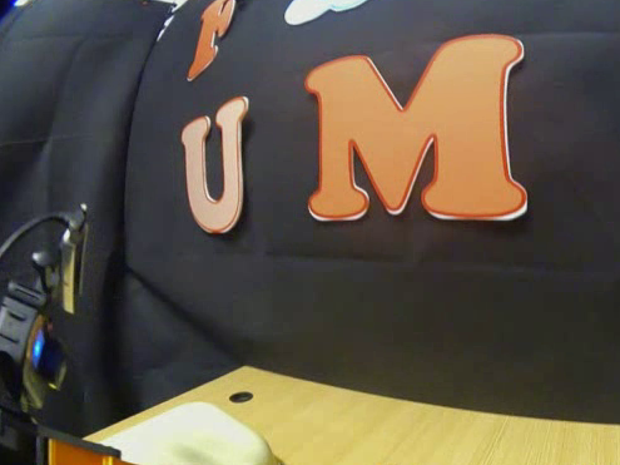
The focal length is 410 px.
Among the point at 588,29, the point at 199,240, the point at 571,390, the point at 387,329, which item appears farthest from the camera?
the point at 199,240

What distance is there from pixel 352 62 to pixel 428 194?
272mm

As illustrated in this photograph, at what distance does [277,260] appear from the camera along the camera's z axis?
75.0 centimetres

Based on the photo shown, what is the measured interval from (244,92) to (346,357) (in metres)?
0.591

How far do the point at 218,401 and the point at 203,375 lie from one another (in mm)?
192

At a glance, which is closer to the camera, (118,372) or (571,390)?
(571,390)

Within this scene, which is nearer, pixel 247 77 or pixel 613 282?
pixel 613 282

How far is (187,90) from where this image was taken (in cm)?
88.7

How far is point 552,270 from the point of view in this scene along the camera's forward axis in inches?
17.99

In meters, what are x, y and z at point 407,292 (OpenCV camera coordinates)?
(0.146, 0.100, 0.596)

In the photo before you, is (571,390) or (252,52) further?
(252,52)

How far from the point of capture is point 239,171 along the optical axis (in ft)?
2.556

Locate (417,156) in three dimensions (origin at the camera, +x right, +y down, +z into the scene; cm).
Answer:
(13.8, -12.1, 54.8)

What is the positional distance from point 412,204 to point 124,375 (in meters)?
0.897

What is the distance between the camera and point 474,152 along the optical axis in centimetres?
49.8

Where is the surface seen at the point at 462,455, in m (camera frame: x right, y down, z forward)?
(0.195, 0.347, 0.463)

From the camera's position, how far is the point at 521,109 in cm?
45.4

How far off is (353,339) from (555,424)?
373 millimetres

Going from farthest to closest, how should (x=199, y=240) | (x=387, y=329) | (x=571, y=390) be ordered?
(x=199, y=240) > (x=387, y=329) > (x=571, y=390)

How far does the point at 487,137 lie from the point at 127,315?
102.9 cm

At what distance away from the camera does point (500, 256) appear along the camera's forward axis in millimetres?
499

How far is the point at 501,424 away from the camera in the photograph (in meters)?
0.521

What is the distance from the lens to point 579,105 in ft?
1.340
